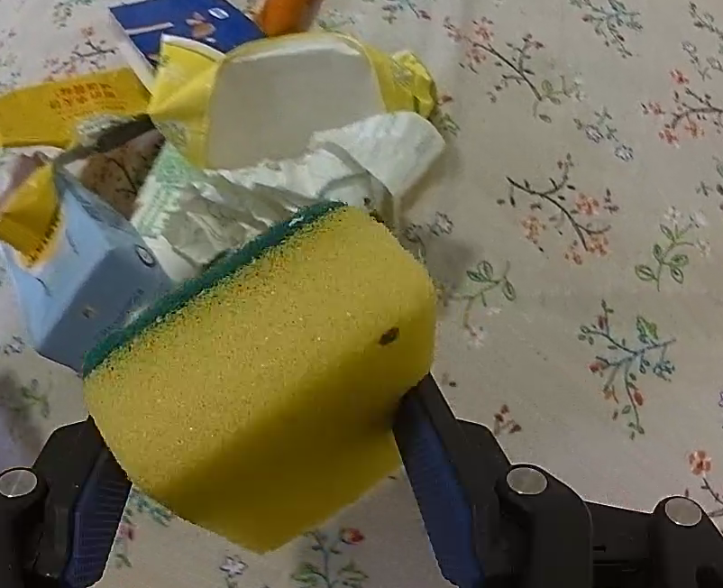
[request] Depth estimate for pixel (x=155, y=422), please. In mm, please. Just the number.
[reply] 84
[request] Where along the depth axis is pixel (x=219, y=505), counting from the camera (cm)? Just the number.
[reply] 10
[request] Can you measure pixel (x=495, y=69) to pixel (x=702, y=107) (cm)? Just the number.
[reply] 12
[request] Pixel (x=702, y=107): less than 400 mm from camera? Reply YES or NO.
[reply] YES
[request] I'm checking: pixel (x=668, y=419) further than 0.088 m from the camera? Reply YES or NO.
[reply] YES
